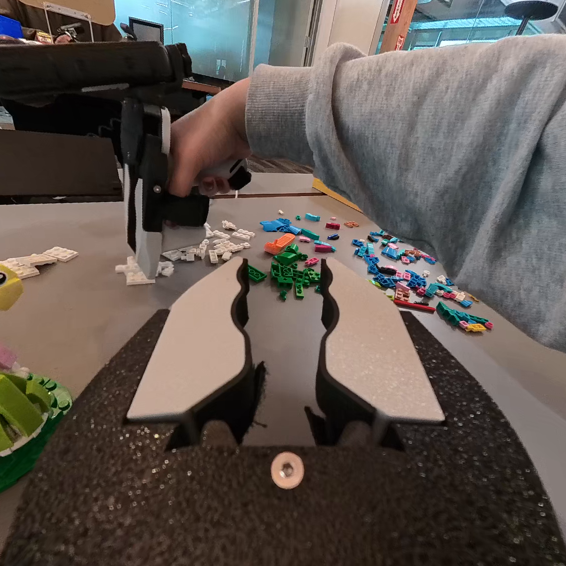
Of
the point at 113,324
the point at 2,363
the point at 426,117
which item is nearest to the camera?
the point at 2,363

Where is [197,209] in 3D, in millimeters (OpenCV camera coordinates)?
(-78, -68, 248)

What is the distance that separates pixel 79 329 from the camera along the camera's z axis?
207 millimetres

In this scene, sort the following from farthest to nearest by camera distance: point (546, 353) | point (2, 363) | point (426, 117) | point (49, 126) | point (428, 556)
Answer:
point (49, 126) > point (546, 353) > point (426, 117) > point (2, 363) > point (428, 556)

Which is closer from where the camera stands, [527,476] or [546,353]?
[527,476]

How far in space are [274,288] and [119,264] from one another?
16.1 cm

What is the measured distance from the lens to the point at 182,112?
149.9 cm

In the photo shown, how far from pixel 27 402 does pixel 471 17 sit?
6487mm

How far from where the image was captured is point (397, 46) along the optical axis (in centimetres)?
290.9

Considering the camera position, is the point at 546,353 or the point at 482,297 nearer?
the point at 482,297

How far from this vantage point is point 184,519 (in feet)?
0.144

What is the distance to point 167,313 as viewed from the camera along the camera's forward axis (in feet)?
0.301

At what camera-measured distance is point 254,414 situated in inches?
6.95

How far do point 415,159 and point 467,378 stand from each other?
155 mm

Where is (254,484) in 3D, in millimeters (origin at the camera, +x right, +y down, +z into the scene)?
(-5, 35, 48)

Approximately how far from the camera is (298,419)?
179 mm

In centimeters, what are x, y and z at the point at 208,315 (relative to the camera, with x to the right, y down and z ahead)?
(-2.5, 1.0, 9.1)

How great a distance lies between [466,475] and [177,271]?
28.4 centimetres

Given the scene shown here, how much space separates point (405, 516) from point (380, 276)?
1.053 ft

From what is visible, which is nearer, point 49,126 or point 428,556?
point 428,556

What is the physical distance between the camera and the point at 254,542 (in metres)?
0.042

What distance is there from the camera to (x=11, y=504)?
0.405 feet

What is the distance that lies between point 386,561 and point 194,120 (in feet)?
0.895
